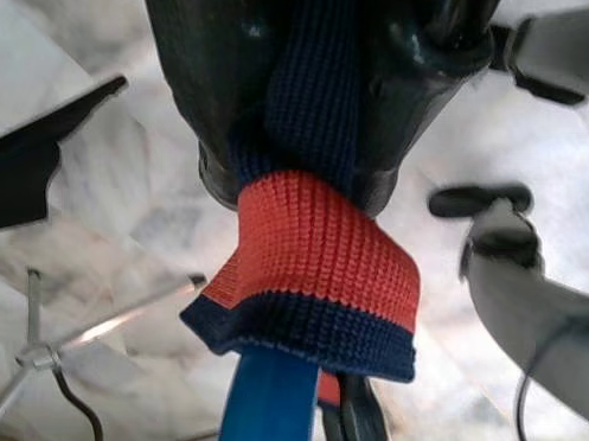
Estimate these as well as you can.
the surface at (130, 64) camera depth - 92 cm
point-to-point distance the surface at (155, 250)–the surface at (345, 55) - 103 cm
distance from camera to the surface at (128, 363) - 118 cm
estimated 3D distance, the surface at (43, 276) to the surface at (128, 363) - 29 cm
the surface at (157, 159)–the surface at (504, 311) distance - 74 cm
camera-to-surface at (155, 250) distance - 104 cm
